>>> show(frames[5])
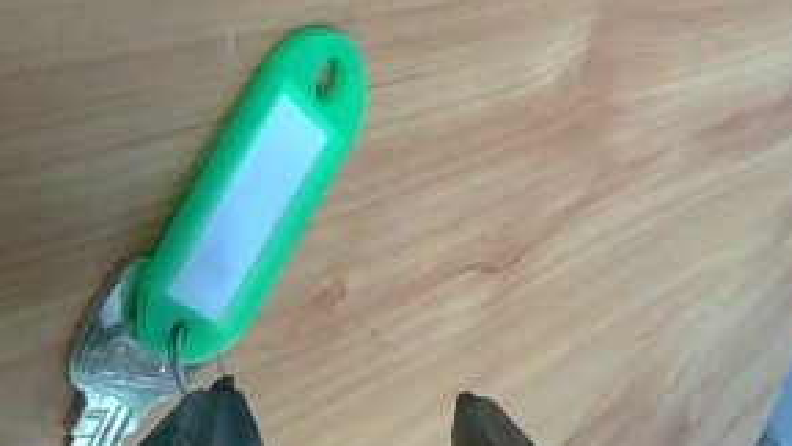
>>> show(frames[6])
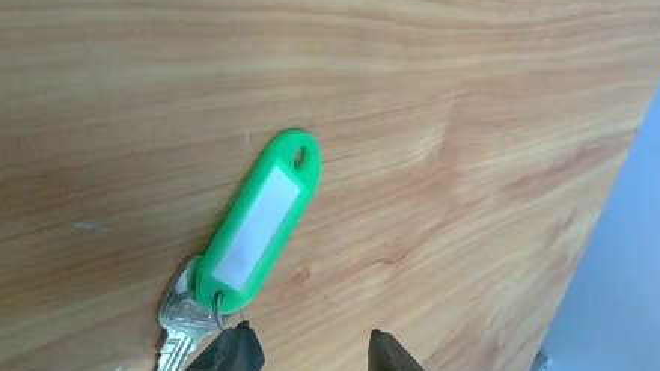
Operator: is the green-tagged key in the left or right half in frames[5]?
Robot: left
